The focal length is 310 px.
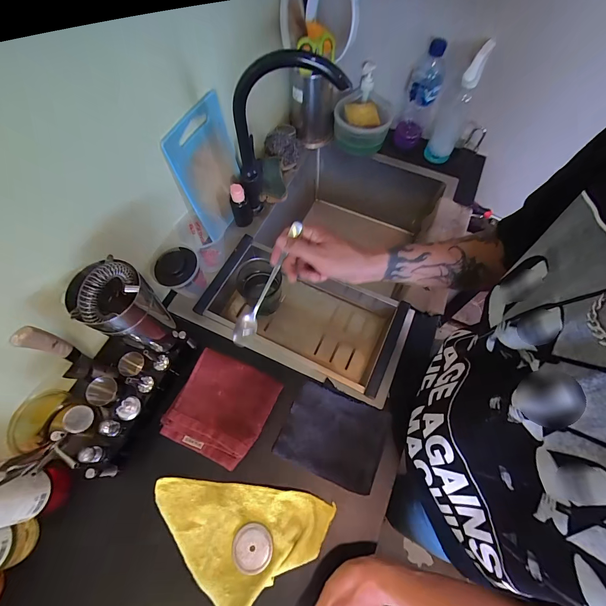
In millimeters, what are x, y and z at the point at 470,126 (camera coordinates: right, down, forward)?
(411, -433, 757)

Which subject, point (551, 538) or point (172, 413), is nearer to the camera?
point (551, 538)

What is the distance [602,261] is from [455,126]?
69.9cm

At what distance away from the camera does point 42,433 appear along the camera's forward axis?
453mm

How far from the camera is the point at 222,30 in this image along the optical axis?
0.333 meters

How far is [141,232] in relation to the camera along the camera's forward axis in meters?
0.774

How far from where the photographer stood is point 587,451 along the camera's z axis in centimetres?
19.8

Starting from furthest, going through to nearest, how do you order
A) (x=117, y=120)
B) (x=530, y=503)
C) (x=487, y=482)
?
(x=117, y=120) → (x=487, y=482) → (x=530, y=503)

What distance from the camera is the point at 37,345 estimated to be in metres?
0.354

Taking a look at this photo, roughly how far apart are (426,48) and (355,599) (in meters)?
1.235

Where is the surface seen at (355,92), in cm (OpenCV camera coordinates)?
(13.1, -52.1, 76.5)

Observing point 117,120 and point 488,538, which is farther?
point 117,120

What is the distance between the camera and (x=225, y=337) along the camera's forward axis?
59.0cm

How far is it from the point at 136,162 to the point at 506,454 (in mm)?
883

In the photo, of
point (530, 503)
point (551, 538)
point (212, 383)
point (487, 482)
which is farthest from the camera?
point (212, 383)

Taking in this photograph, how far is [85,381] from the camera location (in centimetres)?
47.6

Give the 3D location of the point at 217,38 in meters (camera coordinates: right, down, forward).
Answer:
(-0.100, -0.311, 0.363)

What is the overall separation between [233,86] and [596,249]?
0.544m

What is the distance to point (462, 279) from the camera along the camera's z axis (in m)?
0.432

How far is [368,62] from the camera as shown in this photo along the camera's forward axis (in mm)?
694

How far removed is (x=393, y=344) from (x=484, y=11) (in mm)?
637

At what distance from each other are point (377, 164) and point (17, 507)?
90.5cm
